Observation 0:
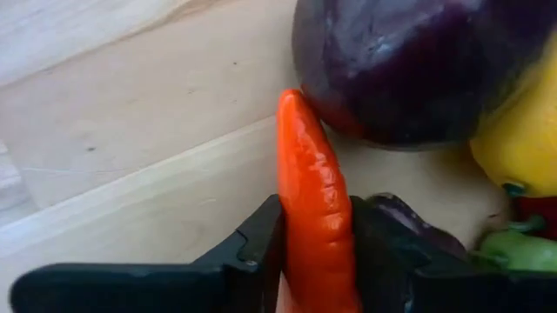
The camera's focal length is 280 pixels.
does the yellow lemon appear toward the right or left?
right
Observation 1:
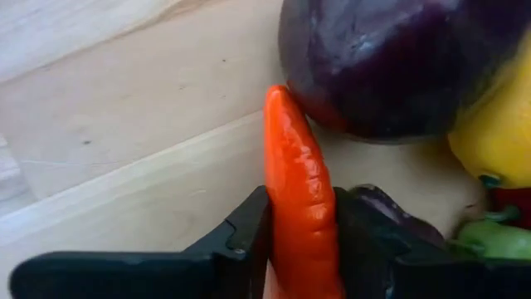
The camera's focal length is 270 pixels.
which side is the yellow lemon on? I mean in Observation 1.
right
